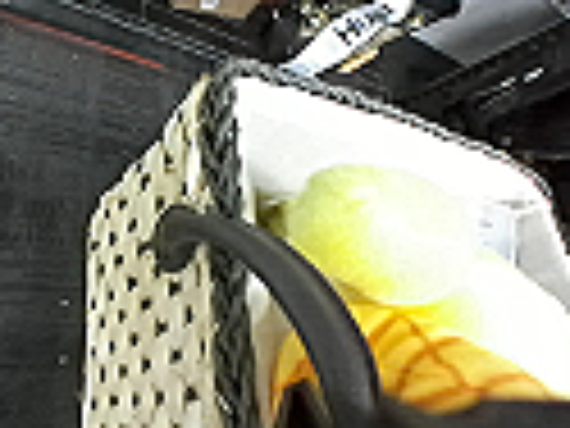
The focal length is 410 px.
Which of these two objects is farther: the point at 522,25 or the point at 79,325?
the point at 522,25

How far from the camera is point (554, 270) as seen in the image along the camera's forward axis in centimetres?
37.9

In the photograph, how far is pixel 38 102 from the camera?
2.242 ft

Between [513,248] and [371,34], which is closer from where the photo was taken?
[513,248]

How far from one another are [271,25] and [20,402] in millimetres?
735

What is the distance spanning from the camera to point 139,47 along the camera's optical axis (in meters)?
0.83

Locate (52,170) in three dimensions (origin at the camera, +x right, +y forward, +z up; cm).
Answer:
(-40.5, 67.7, 7.6)

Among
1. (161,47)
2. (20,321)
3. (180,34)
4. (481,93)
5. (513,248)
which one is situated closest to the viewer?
(513,248)

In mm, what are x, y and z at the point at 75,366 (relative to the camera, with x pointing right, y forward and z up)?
(-347, 638, -253)

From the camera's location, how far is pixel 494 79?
3.367 feet

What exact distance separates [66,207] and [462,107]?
4.471ft

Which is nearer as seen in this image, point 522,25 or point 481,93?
point 481,93

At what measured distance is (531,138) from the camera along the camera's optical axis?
102.6 centimetres

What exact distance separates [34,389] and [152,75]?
630 mm

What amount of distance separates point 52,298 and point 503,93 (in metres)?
1.05

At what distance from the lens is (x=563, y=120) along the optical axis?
3.213 ft

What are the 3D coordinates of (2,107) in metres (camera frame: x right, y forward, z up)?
(-0.473, 0.644, 0.180)

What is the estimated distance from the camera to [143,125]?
0.81 metres

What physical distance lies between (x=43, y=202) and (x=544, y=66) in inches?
42.25

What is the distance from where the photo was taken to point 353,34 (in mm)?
716

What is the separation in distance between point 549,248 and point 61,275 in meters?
0.67

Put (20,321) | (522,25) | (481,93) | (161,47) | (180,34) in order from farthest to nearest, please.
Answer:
(522,25) > (481,93) > (161,47) > (180,34) > (20,321)

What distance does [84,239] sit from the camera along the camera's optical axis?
68.8 centimetres
